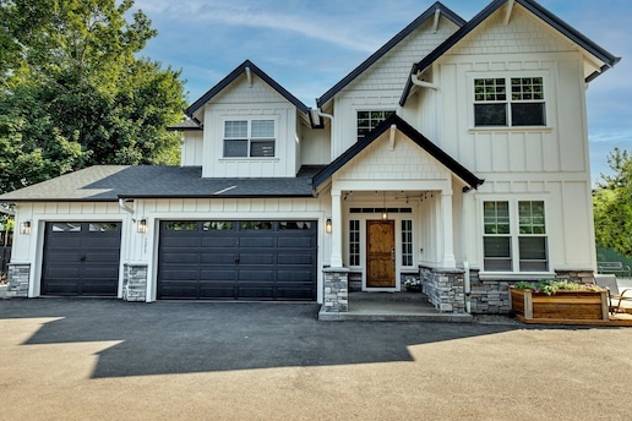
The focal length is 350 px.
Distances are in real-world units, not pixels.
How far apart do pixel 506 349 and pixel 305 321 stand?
3.84 meters

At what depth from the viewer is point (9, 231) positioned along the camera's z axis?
17612 mm

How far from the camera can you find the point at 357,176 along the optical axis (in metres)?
8.37

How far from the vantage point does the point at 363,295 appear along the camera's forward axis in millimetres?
10274

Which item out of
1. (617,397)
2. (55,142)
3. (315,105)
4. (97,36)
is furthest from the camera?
(97,36)

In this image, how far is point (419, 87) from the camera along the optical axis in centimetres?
1013

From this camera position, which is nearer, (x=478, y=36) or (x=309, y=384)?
(x=309, y=384)

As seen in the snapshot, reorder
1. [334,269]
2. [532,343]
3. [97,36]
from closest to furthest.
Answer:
[532,343], [334,269], [97,36]

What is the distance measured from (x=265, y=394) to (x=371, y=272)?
25.3 feet

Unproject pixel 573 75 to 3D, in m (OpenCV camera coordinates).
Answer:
(6.43, -3.36, 8.76)

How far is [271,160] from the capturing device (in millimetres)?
11506

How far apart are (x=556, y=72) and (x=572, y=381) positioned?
306 inches

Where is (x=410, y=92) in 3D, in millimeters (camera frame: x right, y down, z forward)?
(2774, -3424, 10348)

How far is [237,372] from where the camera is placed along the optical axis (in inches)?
179

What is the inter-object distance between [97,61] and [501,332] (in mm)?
24118

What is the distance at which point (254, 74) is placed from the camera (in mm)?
11489

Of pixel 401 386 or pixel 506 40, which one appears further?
pixel 506 40

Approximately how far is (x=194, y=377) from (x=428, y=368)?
3029 mm

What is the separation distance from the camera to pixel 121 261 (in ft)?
35.4

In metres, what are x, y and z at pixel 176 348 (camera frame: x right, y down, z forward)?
(-2.21, 2.21, 5.65)

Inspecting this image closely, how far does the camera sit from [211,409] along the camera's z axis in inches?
138

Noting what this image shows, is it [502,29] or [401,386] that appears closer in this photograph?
[401,386]

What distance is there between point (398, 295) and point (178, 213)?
22.5ft
